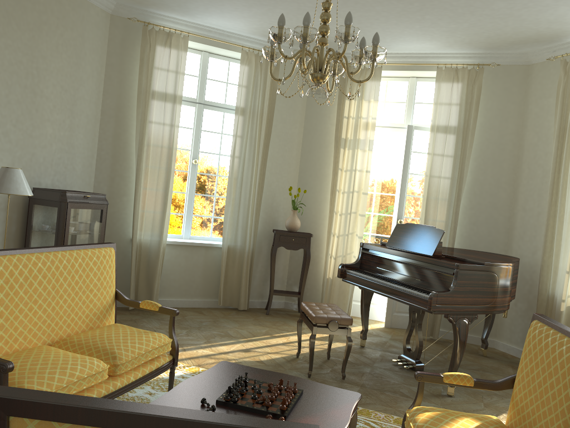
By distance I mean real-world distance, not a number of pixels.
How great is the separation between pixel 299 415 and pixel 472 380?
3.05 feet

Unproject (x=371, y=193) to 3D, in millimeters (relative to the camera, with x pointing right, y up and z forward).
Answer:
(1215, 287, 6971)

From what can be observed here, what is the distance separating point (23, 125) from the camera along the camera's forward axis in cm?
488

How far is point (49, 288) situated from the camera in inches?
115

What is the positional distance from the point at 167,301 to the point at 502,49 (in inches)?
203

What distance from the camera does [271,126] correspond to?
6576 mm

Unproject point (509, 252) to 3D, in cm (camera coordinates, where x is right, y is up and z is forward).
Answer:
(274, -47, 604)

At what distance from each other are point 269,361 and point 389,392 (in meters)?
1.15

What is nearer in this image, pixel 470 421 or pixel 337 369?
pixel 470 421

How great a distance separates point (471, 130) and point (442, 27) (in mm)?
1334

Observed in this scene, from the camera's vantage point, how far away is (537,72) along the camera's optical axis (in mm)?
5898

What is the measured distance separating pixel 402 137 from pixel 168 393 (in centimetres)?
523

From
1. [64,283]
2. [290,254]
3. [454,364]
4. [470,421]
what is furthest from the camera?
[290,254]

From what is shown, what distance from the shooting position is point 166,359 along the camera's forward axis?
3.27 metres

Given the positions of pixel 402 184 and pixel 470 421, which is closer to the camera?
pixel 470 421

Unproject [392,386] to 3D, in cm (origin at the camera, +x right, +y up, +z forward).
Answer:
(95, -152, 436)

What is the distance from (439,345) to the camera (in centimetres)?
594

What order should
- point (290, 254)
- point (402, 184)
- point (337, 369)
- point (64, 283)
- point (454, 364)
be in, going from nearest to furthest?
1. point (64, 283)
2. point (454, 364)
3. point (337, 369)
4. point (402, 184)
5. point (290, 254)

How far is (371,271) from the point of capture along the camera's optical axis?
17.2 feet

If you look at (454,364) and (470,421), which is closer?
(470,421)

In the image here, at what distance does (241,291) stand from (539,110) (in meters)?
4.28

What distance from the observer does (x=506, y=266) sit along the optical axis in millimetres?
4396

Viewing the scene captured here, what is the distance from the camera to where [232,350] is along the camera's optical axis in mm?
4865
